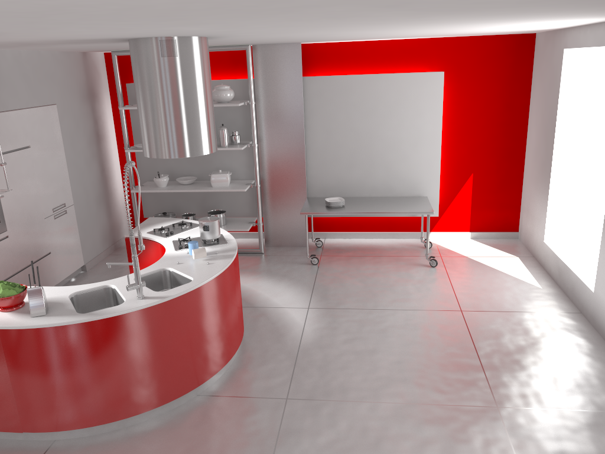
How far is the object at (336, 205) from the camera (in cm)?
644.4
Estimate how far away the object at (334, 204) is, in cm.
644.1
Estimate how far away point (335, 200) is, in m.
6.419
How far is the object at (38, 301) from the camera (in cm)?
339.5
